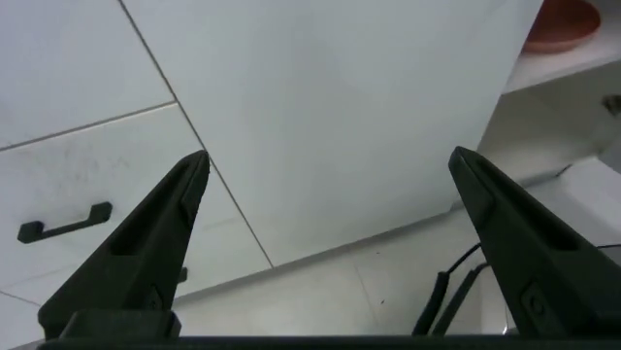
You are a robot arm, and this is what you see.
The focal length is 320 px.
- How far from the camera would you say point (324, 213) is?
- 50.9 cm.
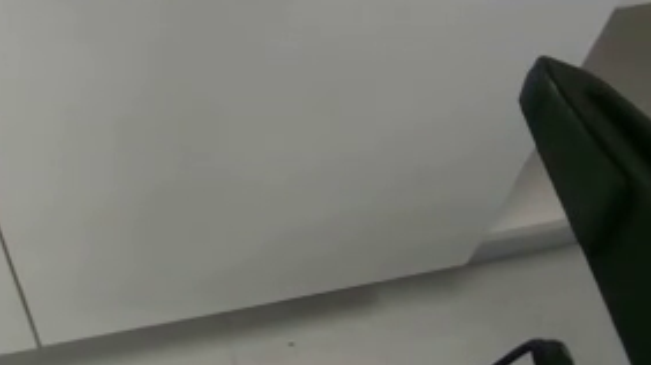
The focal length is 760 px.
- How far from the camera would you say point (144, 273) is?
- 53.7 cm.
